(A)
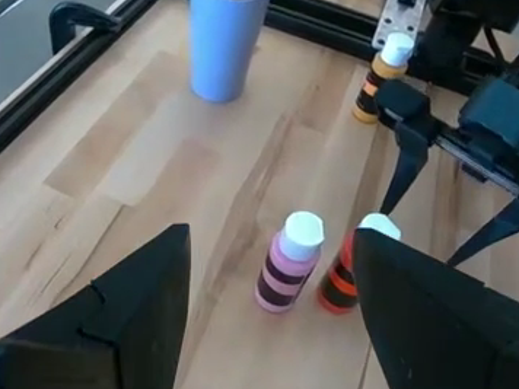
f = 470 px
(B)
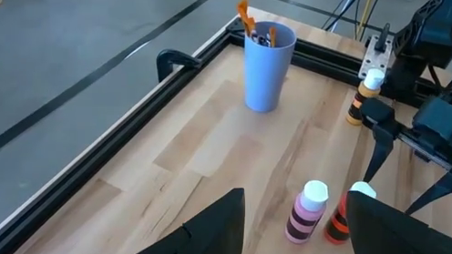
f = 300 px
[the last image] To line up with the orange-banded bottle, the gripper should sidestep right.
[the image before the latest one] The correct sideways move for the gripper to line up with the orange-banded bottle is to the right.
